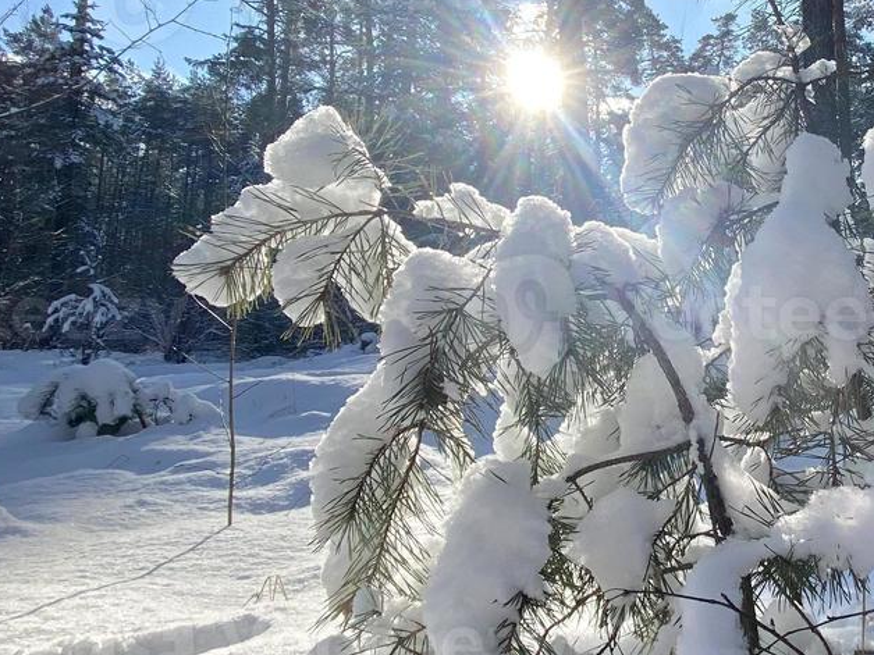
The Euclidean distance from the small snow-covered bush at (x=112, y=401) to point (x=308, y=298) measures 4093 mm.
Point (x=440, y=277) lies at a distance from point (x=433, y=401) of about 133 mm.
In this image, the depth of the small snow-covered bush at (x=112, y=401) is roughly 4655 mm.
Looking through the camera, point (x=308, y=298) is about 982 mm away.
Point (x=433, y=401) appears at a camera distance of 864 mm.
